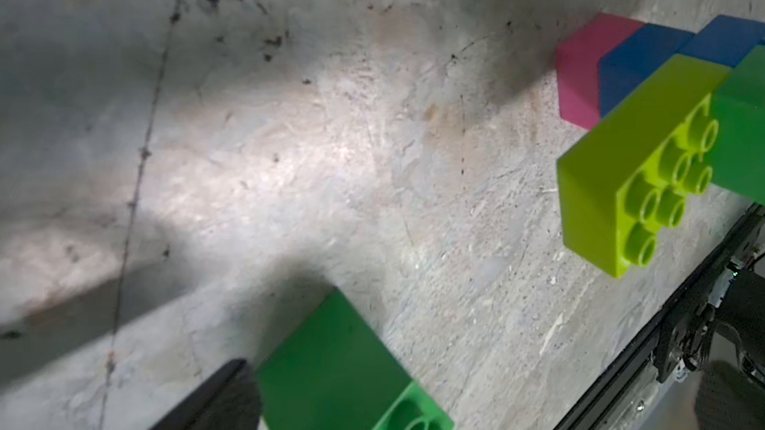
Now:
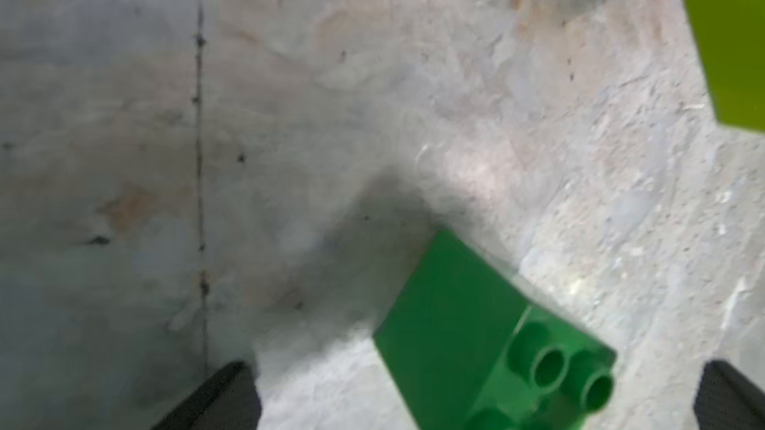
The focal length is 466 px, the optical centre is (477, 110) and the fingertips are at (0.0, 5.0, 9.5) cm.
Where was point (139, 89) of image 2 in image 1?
[76, 197]
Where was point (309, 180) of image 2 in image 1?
[226, 267]
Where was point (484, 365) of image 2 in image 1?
out of view
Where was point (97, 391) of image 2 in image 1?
out of view
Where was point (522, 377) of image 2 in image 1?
out of view
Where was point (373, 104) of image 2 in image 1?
[295, 201]
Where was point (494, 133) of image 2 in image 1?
[393, 218]
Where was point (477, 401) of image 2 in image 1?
out of view
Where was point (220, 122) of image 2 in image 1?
[152, 222]
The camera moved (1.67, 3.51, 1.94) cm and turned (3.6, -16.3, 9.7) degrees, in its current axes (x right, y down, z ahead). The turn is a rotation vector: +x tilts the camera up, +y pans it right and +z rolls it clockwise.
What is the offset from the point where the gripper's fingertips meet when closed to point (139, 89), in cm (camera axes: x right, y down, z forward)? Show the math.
Same point in image 1: (76, 197)
Lens distortion: small
Corrected for the turn = (76, 197) rotated by (-3.6, 16.3, -9.7) degrees = (279, 257)
Shift in y = 257 - 89 = 168 px
Pixels from centre = 257 - 110 = 147 px
Depth = (focal length × move down - pixels from centre × move ahead) / shift = (466 × 3.51 - 147 × 1.94) / 168 = (1635.66 - 285.18) / 168 = 1350.48 / 168 = 8.0 cm
Right of the camera = (x - centre x) × depth / focal length = (139 - 477) × 8.0 / 466 = -5.8 cm
Down from the camera = (y - centre y) × depth / focal length = (89 - 110) × 8.0 / 466 = -0.4 cm
Offset = (right, down, depth) - fingertips = (-5.8, -0.4, 8.0) - (0.0, 5.0, 9.5) = (-5.8, -5.4, -1.5) cm
Between the fingers? no
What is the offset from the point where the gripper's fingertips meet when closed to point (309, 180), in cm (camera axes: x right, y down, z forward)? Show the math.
Same point in image 1: (226, 267)
Lens distortion: small
Corrected for the turn = (226, 267) rotated by (-3.6, 16.3, -9.7) degrees = (403, 311)
Shift in y = 311 - 180 = 131 px
Pixels from centre = 311 - 110 = 201 px
Depth = (focal length × move down - pixels from centre × move ahead) / shift = (466 × 3.51 - 201 × 1.94) / 131 = (1635.66 - 389.94) / 131 = 1245.72 / 131 = 9.5 cm
Right of the camera = (x - centre x) × depth / focal length = (309 - 477) × 9.5 / 466 = -3.4 cm
Down from the camera = (y - centre y) × depth / focal length = (180 - 110) × 9.5 / 466 = 1.4 cm
Offset = (right, down, depth) - fingertips = (-3.4, 1.4, 9.5) - (0.0, 5.0, 9.5) = (-3.4, -3.6, 0.0) cm
Between the fingers? no
